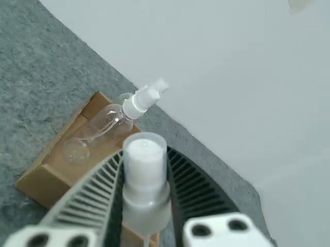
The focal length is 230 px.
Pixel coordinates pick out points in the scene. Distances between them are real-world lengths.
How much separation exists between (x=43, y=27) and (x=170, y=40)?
231 mm

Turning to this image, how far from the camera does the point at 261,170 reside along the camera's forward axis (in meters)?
0.733

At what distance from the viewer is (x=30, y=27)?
32.3cm

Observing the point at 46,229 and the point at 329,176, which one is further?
the point at 329,176

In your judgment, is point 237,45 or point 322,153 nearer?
point 237,45

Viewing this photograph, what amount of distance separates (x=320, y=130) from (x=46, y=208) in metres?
0.639

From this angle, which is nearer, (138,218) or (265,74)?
(138,218)

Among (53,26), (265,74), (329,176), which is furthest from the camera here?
(329,176)

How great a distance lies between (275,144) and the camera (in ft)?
2.136

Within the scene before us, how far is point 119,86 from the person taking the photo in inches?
17.46

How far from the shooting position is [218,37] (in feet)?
1.516

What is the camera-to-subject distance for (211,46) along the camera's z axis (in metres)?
0.476

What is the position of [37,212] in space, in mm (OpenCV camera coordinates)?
(-121, 81, 220)

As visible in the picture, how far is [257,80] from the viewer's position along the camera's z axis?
523 millimetres

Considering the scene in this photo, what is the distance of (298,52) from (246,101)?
0.149 metres

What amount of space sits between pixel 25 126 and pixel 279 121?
1.837 feet

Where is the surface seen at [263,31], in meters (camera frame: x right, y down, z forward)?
(0.189, -0.182, 0.449)

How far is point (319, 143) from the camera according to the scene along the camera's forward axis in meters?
0.630

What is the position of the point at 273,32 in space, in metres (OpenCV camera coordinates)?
(0.208, -0.180, 0.450)

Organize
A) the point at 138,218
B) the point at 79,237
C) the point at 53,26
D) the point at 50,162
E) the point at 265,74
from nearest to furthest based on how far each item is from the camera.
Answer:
the point at 79,237
the point at 138,218
the point at 50,162
the point at 53,26
the point at 265,74

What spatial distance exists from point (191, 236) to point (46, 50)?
33.8 cm

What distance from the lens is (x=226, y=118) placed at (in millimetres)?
607

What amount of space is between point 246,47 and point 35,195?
0.443 metres
